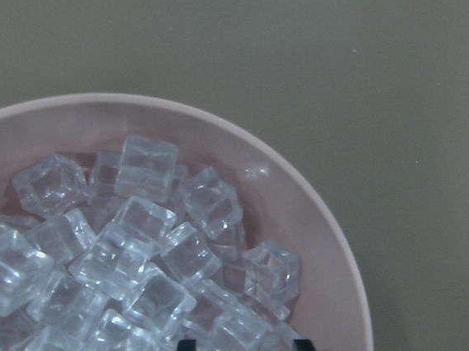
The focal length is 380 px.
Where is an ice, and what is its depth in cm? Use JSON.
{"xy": [50, 187], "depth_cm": 17.8}
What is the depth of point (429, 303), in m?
0.276
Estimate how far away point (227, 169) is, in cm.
18.0
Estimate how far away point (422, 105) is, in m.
0.287
